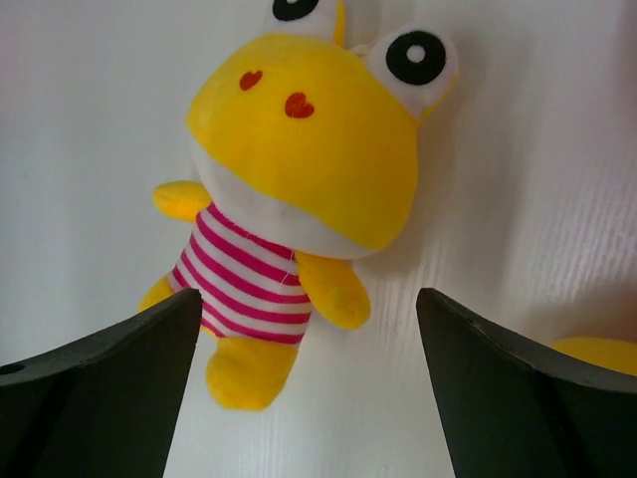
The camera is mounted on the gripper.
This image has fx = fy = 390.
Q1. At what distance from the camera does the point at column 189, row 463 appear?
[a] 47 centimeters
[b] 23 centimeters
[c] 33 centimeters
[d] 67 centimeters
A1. c

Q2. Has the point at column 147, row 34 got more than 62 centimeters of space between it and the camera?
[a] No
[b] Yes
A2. a

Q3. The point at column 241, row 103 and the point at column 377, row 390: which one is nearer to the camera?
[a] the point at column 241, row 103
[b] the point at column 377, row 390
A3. a

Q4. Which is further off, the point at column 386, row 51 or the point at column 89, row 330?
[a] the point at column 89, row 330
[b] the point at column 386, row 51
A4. a

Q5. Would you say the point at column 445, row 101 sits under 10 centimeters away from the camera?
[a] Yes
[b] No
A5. b

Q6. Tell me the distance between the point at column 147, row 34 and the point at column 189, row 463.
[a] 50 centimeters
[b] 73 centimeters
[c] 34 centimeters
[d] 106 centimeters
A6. c

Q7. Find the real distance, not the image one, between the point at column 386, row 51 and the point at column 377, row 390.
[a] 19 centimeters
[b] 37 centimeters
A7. a

